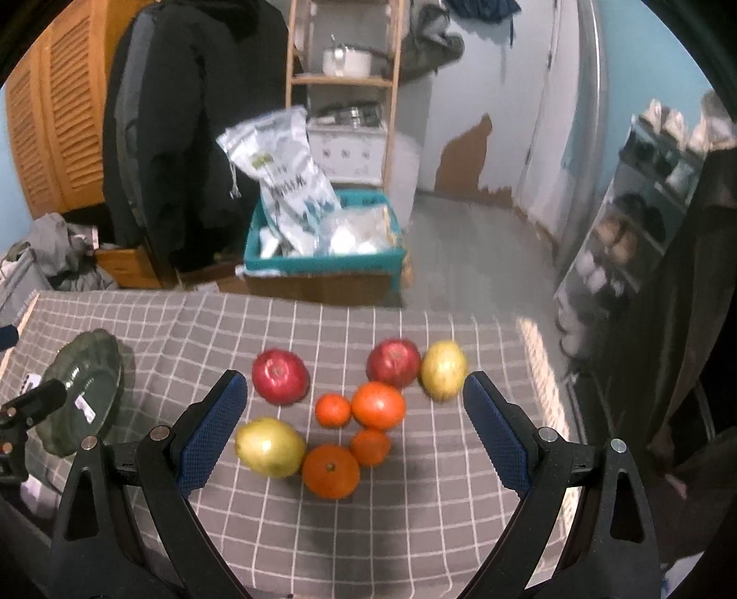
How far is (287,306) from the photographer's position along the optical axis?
1.406ft

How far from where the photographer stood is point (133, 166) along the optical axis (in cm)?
47.5

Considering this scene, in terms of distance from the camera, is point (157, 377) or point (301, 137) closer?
point (157, 377)

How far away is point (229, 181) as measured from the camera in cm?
59.6

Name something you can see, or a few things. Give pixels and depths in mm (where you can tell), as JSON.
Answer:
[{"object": "grey checked tablecloth", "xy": [415, 530], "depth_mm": 233}, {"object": "white phone", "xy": [32, 380]}]

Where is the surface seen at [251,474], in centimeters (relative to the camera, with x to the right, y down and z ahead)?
(-12.5, 20.8, 27.3)

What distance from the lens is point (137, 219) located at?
1.927 feet

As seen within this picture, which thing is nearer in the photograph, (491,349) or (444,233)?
(491,349)

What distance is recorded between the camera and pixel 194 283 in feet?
2.634

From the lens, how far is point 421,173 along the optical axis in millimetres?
1549

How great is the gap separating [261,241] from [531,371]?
24.82 inches

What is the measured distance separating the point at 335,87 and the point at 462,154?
3.057 ft

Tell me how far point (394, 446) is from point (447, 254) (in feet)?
3.366

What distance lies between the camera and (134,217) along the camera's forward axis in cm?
58.3

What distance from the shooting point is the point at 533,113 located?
3.835 feet

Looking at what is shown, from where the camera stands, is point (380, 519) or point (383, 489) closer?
point (380, 519)

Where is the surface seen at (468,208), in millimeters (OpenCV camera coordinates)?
(672, -542, 1561)

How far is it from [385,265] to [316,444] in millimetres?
402
